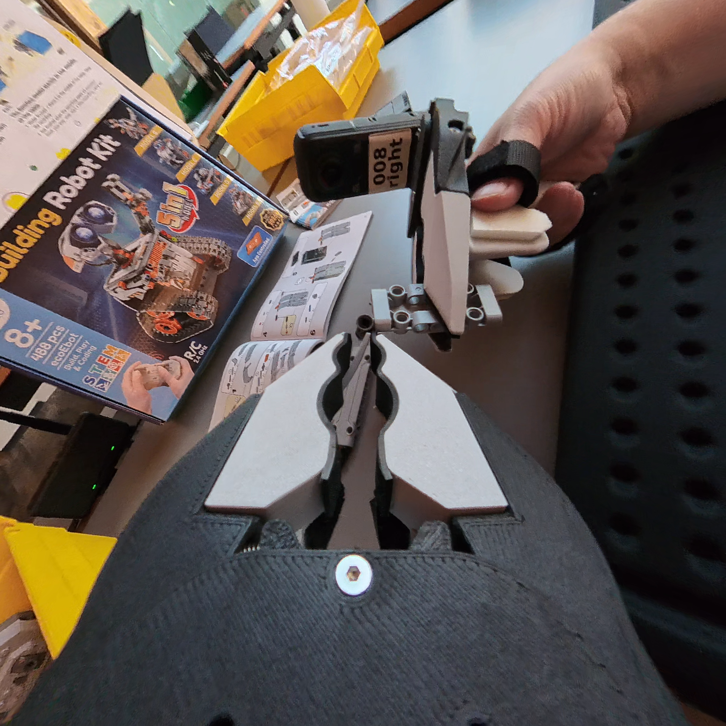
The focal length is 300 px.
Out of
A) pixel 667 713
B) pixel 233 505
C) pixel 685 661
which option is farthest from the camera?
pixel 685 661

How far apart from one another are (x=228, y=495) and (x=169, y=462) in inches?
14.38

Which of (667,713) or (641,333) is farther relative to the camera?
(641,333)

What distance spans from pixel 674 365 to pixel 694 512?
0.211ft

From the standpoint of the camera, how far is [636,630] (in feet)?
0.377

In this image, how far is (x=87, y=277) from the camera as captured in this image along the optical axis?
1.078 ft

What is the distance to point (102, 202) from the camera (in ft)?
1.111

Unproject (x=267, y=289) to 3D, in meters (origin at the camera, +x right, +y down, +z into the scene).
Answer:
(-0.133, -0.102, 0.425)

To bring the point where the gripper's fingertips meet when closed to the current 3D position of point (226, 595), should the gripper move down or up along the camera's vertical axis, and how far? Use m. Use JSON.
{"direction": "down", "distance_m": 0.051}

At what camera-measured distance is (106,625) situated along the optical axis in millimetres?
48

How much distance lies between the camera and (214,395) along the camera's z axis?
1.232 ft

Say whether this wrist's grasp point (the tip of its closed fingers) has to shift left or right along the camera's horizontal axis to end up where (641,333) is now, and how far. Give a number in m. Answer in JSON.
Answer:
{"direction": "right", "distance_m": 0.144}

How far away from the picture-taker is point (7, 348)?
0.982 ft

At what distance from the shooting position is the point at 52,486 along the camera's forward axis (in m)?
0.373

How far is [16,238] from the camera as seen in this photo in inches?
12.10

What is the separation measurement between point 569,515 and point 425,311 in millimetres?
92

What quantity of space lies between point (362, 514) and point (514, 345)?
0.517ft

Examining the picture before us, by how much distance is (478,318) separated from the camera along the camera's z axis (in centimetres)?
13.3

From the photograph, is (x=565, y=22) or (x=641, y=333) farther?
(x=565, y=22)

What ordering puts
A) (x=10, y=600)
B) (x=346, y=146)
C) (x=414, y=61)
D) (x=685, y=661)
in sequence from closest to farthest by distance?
(x=685, y=661), (x=346, y=146), (x=10, y=600), (x=414, y=61)

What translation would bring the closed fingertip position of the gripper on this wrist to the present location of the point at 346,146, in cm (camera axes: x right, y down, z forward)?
(-1.0, -12.7, 4.7)

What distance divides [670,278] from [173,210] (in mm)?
463

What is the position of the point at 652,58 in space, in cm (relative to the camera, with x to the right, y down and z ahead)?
(15.2, -16.0, 16.0)

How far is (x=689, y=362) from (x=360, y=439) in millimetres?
192

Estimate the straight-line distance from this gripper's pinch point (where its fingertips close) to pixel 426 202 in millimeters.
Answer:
74

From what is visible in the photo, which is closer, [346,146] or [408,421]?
[408,421]

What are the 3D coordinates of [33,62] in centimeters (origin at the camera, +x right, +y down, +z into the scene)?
(-41.0, -37.4, 37.9)
